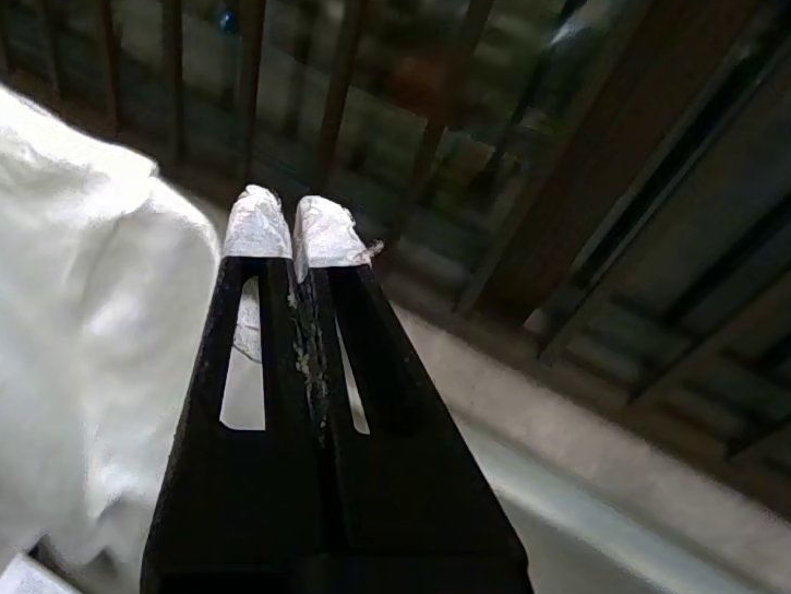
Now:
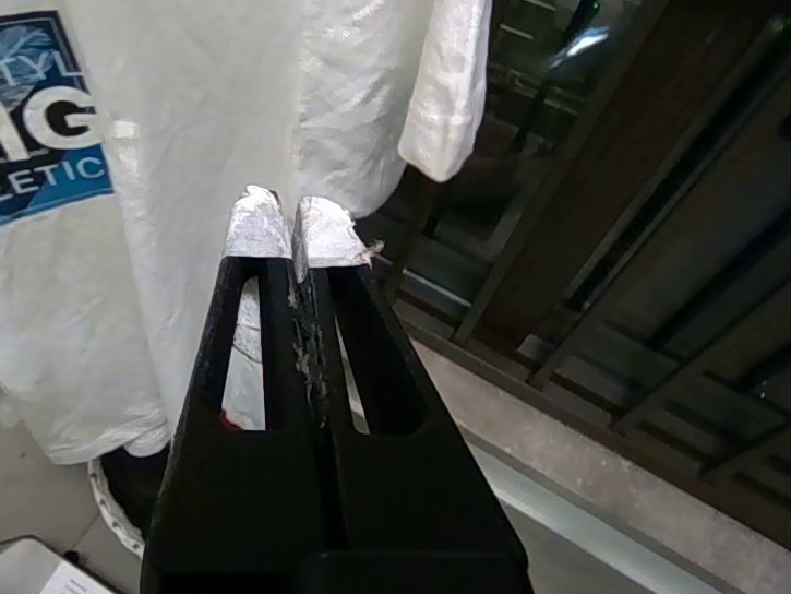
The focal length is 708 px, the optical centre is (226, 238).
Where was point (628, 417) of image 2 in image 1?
[644, 397]
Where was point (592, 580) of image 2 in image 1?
[600, 577]
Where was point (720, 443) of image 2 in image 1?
[743, 426]
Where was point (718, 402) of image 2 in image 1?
[744, 377]
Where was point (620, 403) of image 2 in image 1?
[634, 382]
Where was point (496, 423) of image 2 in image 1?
[502, 403]
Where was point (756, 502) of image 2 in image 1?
[785, 489]
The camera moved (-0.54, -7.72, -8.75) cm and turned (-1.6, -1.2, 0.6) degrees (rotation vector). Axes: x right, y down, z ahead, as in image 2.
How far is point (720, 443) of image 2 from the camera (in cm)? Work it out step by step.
Same point in image 1: (743, 426)
Lens distortion: too large to triangulate
Depth ~ 93.3 cm
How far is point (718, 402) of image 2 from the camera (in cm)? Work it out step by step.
Same point in image 1: (744, 377)
Lens distortion: too large to triangulate
Depth ~ 89.5 cm
